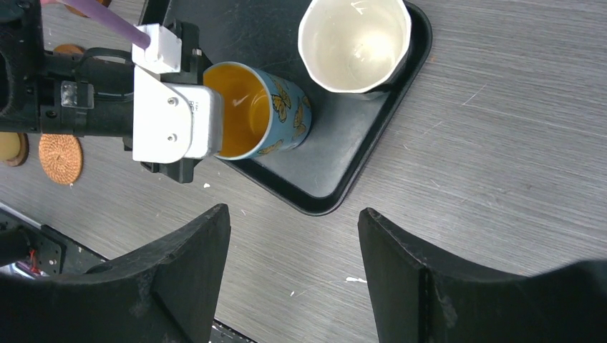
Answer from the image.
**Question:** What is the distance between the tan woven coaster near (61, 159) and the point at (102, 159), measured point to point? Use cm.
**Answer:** 9.2 centimeters.

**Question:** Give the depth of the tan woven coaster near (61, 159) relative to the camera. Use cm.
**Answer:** 51.6 centimeters.

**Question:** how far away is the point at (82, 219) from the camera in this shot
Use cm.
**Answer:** 52.7 centimeters.

